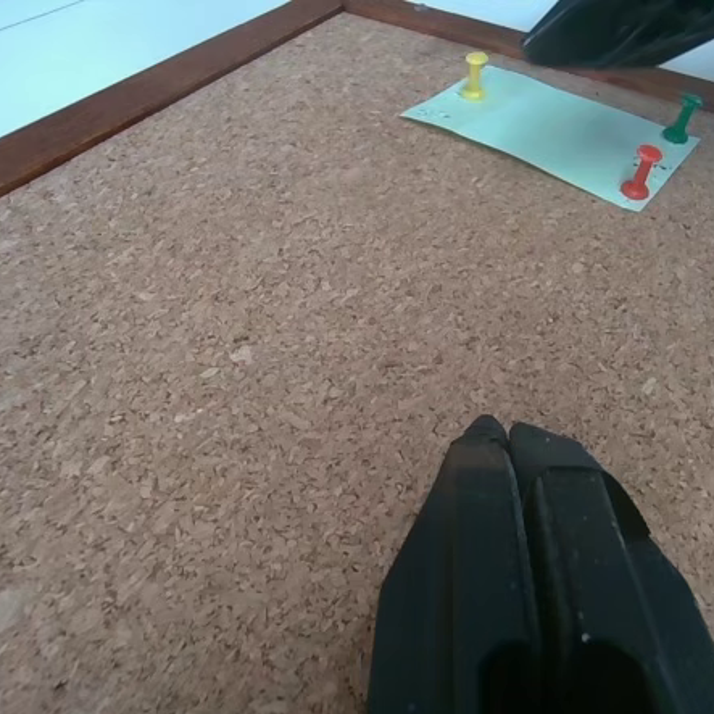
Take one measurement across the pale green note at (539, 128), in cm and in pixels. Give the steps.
Real size: about 7.4 cm
Edges: (440, 92), (669, 176)
Size in pixels = sqrt((669 - 440)^2 + (176 - 92)^2) = 244 px
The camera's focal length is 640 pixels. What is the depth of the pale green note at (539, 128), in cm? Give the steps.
Distance from the camera = focal length * real size / size in pixels = 640 * 7.4 / 244 = 19.4 cm
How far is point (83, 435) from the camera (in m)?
0.103
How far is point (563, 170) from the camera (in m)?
0.169
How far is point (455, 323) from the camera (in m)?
0.128
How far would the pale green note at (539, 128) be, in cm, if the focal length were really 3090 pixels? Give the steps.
Distance from the camera = focal length * real size / size in pixels = 3090 * 7.4 / 244 = 93.7 cm
